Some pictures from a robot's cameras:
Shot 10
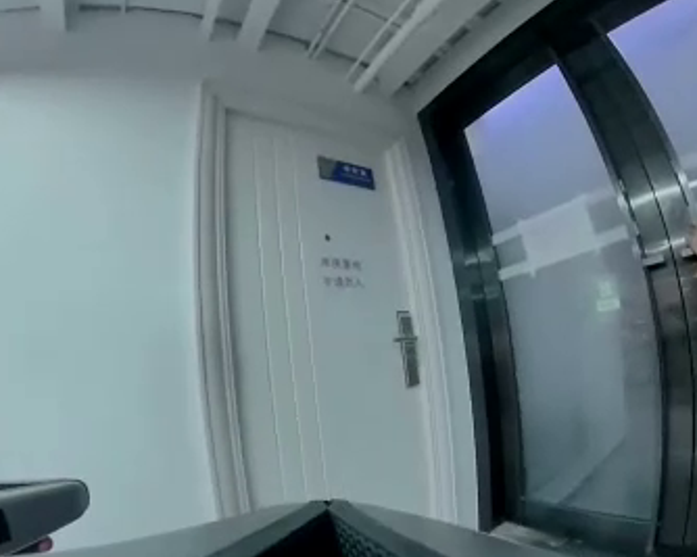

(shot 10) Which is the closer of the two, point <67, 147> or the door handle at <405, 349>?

point <67, 147>

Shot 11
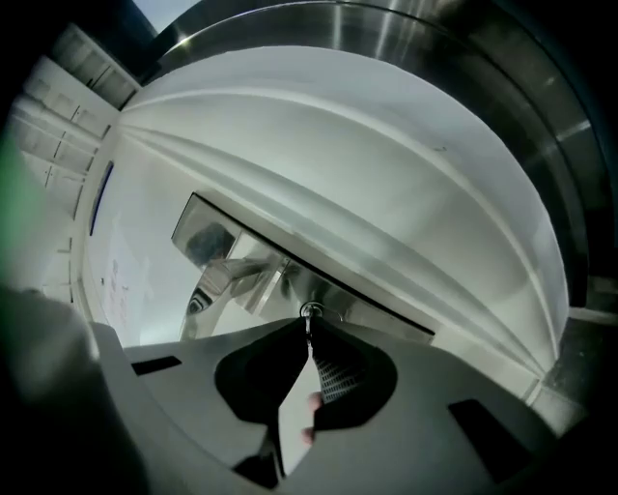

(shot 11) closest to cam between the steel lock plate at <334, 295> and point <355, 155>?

point <355, 155>

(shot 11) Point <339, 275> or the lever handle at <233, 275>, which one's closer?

lever handle at <233, 275>

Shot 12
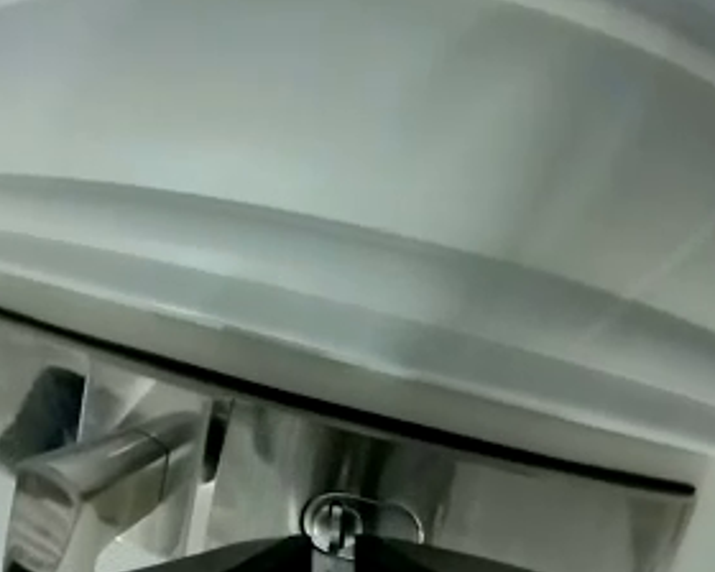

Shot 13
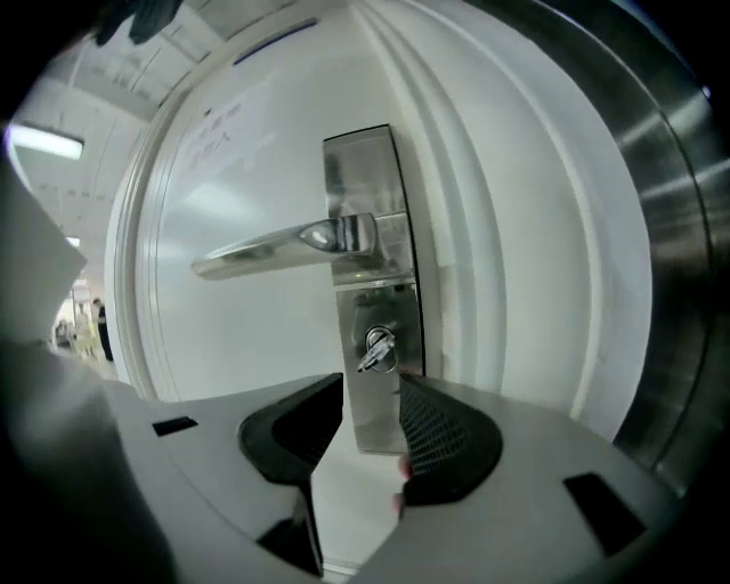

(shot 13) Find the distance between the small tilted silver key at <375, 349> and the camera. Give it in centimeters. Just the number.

12.8

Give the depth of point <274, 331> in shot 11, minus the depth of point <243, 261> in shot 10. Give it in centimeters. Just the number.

-98.6

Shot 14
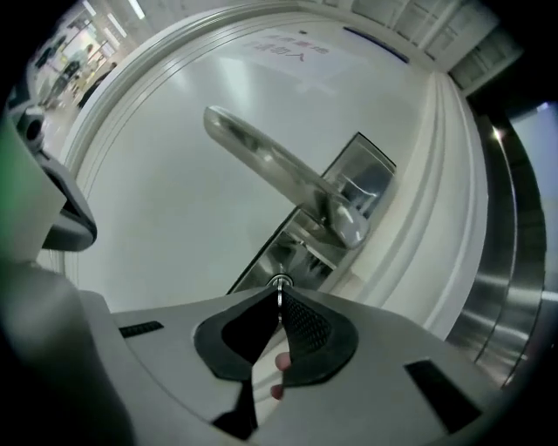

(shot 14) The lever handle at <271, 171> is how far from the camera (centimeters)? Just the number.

7.0

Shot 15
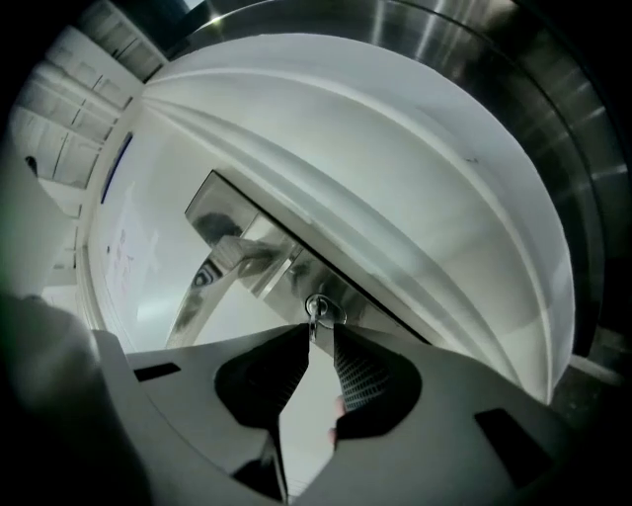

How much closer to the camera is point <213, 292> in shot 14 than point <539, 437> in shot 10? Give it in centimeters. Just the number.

108.2

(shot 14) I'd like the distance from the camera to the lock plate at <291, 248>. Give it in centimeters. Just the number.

11.9

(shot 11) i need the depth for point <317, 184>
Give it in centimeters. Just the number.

10.1

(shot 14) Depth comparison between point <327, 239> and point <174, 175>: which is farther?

point <174, 175>

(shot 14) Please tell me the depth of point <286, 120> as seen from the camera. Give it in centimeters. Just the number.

14.0

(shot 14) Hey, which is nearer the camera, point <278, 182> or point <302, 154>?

point <278, 182>

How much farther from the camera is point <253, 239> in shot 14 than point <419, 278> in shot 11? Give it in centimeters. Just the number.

3.7

